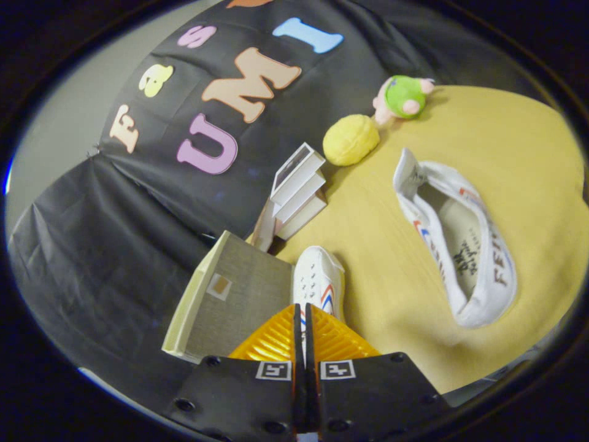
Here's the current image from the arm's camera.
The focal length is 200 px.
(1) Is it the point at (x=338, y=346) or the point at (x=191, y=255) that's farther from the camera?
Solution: point at (x=191, y=255)
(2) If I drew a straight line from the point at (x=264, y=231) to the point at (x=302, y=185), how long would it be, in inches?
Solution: 6.7
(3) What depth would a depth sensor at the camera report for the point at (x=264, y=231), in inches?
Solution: 20.7
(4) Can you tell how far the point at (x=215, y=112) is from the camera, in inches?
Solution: 30.0
